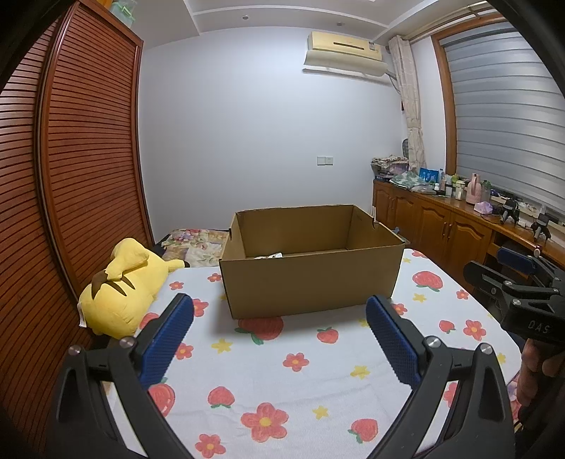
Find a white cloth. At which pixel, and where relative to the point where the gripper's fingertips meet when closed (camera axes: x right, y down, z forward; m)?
[300, 381], offset (0.027, 0.160, 0.106)

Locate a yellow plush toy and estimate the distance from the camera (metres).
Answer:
(124, 290), 0.502 metres

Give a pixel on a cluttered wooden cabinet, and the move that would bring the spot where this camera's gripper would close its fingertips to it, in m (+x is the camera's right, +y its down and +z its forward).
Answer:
(441, 226), offset (1.183, -0.090, 1.137)

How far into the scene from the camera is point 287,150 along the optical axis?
2.033 m

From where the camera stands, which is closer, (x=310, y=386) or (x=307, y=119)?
(x=310, y=386)

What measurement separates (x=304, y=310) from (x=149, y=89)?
2480mm

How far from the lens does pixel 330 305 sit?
0.359 m

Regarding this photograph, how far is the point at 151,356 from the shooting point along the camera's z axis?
6.3 cm

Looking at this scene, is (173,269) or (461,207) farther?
(461,207)

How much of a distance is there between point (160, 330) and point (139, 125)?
2.463m

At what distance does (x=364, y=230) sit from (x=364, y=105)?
212.2 cm

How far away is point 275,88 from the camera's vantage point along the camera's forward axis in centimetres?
177.8

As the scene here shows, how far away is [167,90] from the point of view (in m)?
1.621

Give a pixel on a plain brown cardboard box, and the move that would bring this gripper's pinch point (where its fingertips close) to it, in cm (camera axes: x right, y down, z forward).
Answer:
(311, 279), offset (4.7, 3.5, 19.6)

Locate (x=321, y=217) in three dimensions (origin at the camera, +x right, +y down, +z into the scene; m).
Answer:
(0.104, -0.042, 0.538)

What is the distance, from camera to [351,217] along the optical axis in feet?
1.777

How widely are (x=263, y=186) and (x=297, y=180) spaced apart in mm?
353

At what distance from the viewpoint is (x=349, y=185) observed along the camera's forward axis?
224.2 cm

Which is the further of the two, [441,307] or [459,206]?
[459,206]

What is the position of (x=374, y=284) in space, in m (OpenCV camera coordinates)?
(0.165, 0.090, 0.351)

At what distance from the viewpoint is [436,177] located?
1.575 meters
